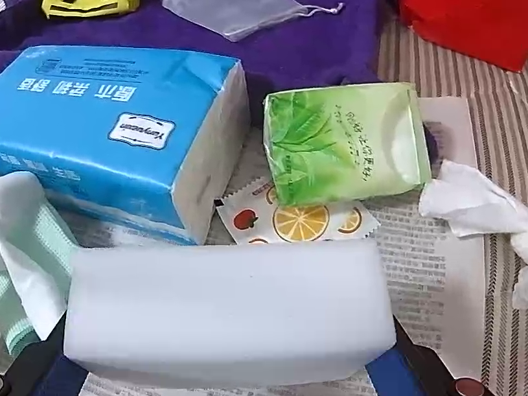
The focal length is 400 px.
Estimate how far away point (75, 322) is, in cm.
9.2
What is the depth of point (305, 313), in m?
0.09
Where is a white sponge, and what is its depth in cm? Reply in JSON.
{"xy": [241, 315], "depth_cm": 9.2}
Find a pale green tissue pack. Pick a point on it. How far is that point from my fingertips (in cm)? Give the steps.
Where the fingertips would meet: pixel (232, 309), depth ~ 12.9 cm
Pale green tissue pack: pixel (335, 143), depth ~ 17.7 cm
Forward = object depth - fingertip depth = 17.7 - 12.9 = 4.8 cm
Right of the fingertips ~ 4.8 cm
Down from the fingertips ~ -6.2 cm
Straight-line distance = sqrt(forward**2 + right**2 + down**2) = sqrt(4.8**2 + 4.8**2 + (-6.2)**2) = 9.2 cm
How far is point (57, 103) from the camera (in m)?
0.18
